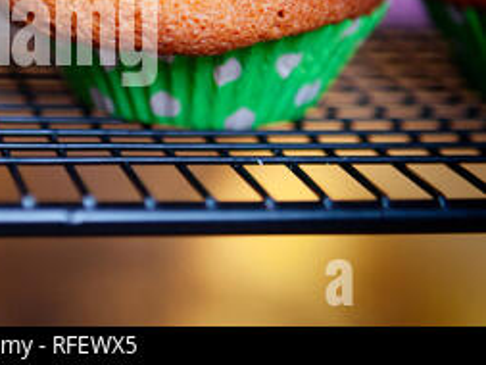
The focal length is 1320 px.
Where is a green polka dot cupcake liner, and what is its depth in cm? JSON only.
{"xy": [227, 79], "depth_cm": 23.8}
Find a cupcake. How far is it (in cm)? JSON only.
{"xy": [208, 4], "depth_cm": 22.1}
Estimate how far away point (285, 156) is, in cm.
21.5
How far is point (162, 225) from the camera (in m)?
0.197
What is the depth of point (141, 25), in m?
0.221
